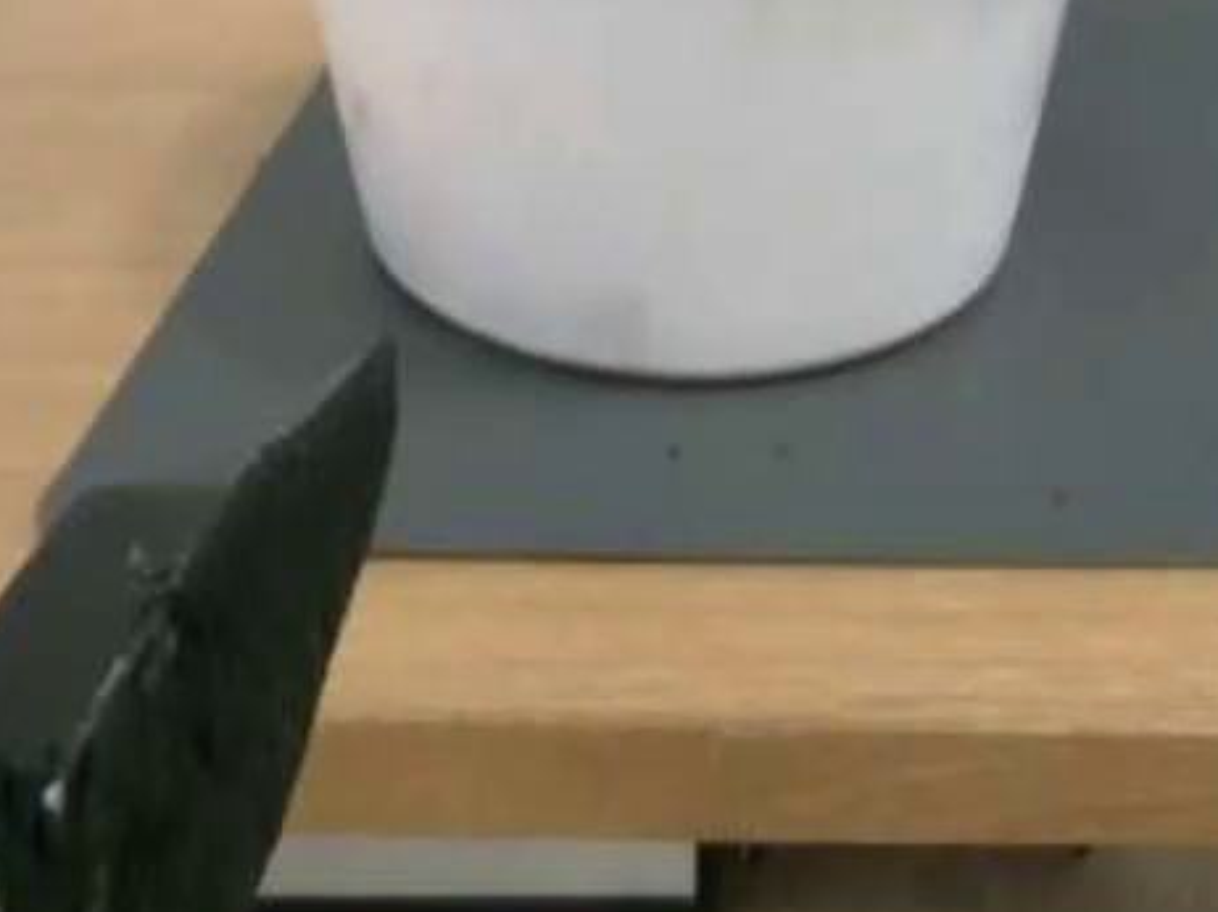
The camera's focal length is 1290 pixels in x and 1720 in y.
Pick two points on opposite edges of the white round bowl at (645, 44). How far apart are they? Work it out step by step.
True size ~ 18.2 cm
Opposite edges: (328, 44), (1055, 44)
Apparent size = 1055 - 328 = 727 px
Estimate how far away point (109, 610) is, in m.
0.088
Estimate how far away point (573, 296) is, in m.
0.306
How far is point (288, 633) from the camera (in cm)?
10.5
